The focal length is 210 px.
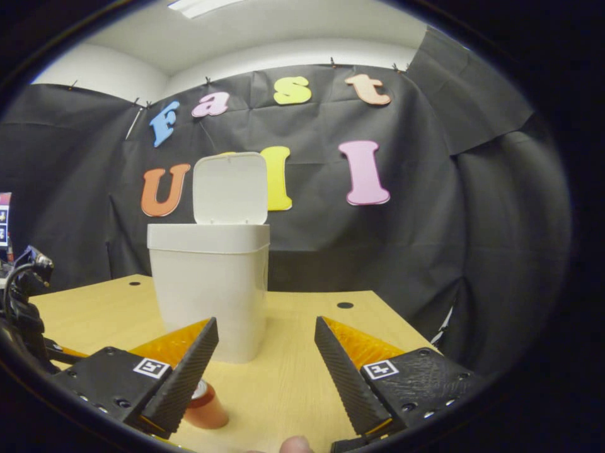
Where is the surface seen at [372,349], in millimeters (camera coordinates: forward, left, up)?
(93, -45, -81)

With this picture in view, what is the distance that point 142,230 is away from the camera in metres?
0.806

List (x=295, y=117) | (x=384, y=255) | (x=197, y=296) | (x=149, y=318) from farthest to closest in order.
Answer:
(x=295, y=117) > (x=384, y=255) > (x=149, y=318) > (x=197, y=296)

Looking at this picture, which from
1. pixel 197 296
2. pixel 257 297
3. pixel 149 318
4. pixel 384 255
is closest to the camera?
pixel 197 296

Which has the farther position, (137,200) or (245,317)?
(137,200)

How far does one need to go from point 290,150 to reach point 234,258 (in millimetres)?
656

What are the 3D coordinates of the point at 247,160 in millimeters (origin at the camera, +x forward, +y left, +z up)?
(444, 127, 182)

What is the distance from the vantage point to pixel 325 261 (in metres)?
0.744

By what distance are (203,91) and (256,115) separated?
0.523 metres

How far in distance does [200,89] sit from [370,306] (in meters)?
1.573

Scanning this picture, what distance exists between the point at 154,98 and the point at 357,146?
162.0 centimetres

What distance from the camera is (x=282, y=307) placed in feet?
1.946

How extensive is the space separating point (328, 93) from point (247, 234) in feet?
3.086

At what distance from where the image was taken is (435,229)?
683 mm

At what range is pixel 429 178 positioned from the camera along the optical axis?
2.248ft

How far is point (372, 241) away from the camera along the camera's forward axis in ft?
2.380

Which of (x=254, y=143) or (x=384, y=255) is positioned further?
(x=254, y=143)

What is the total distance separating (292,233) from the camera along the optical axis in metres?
0.756

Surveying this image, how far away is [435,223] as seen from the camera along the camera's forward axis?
0.683 m

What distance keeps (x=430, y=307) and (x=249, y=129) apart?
1220 millimetres

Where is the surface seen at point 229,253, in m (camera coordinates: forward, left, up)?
(0.273, 0.105, -0.044)

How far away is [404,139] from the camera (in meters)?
0.697

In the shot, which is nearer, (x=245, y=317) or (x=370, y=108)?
(x=245, y=317)
